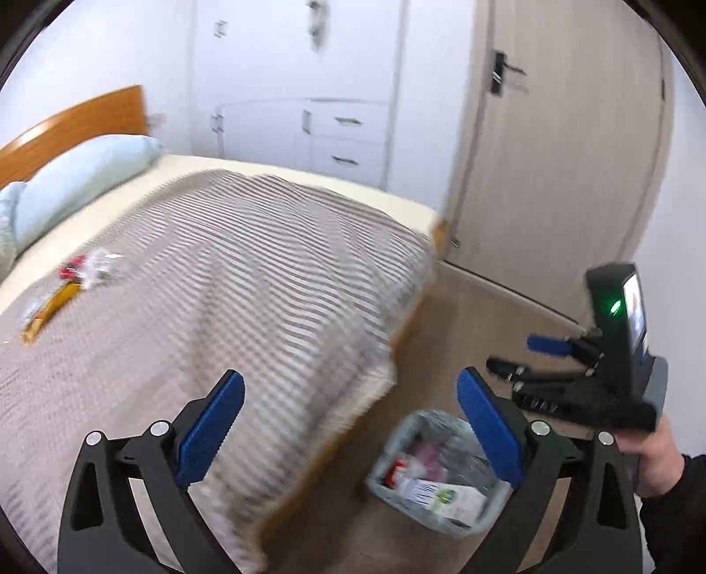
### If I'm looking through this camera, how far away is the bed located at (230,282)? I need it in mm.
381

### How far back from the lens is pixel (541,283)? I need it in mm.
1017

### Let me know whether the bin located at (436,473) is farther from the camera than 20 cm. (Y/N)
Y.

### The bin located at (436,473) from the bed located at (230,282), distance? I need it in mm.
550

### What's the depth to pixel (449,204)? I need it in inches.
42.5

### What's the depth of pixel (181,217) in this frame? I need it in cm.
55.8

